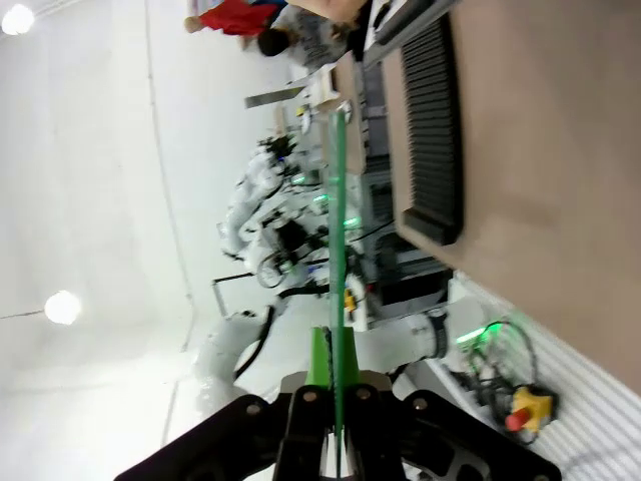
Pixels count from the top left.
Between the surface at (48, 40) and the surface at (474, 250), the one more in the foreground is the surface at (474, 250).
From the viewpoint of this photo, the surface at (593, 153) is 0.31 m away.
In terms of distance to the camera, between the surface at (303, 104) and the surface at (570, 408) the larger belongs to the surface at (303, 104).
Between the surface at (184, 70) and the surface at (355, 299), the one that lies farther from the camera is the surface at (184, 70).
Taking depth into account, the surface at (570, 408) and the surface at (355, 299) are 1.60 m apart.
